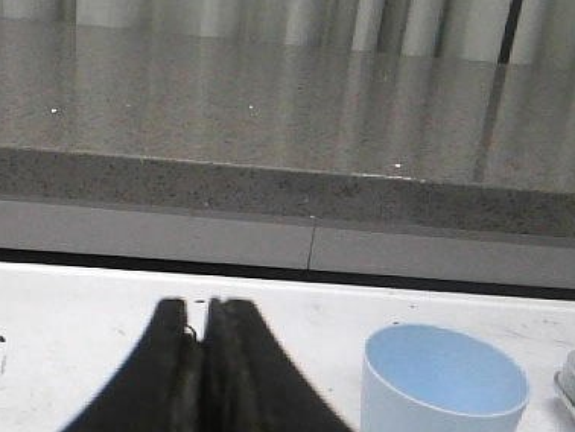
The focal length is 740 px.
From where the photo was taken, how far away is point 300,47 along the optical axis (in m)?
1.17

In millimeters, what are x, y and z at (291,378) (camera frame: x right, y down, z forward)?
(0, 21, 97)

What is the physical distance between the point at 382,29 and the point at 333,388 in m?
0.88

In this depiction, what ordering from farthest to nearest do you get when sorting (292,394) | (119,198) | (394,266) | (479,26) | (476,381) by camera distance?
1. (479,26)
2. (394,266)
3. (119,198)
4. (476,381)
5. (292,394)

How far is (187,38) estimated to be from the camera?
1.14 meters

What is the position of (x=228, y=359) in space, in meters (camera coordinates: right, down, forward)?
(-0.008, 0.020, 0.104)

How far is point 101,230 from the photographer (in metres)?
0.59

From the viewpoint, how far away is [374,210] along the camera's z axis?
600 millimetres

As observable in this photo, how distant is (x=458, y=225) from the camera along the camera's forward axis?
61.3cm

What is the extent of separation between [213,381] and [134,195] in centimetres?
47.5

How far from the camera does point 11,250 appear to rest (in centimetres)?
59.5

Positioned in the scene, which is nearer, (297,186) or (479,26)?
(297,186)

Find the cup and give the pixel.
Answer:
(441, 409)

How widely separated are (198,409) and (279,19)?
115.9 centimetres

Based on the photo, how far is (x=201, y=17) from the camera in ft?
3.86

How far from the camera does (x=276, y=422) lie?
0.08 metres

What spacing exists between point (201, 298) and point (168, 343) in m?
0.47

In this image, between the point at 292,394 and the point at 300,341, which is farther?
the point at 300,341
